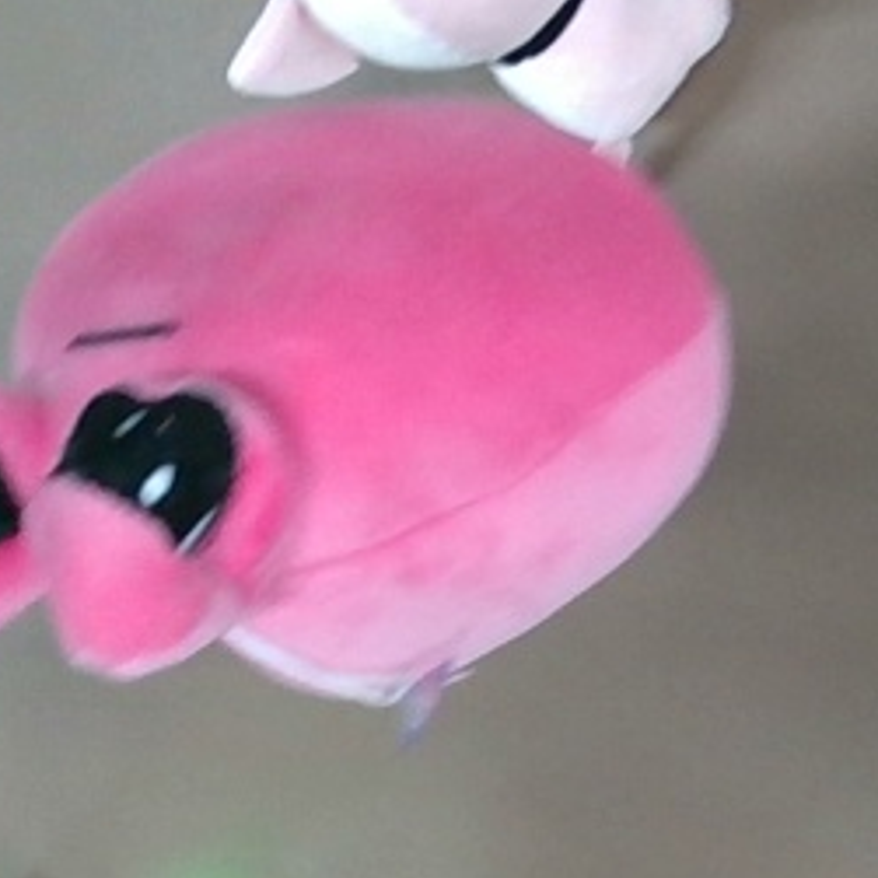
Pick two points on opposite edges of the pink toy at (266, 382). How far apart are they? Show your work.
True span ≈ 13.5 cm
Opposite edges: (243, 651), (290, 115)
Span in pixels = √((290 − 243)² + (651 − 115)²) = 538 px
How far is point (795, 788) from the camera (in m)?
0.68
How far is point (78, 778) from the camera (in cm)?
97.9
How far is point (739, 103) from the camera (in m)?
0.56
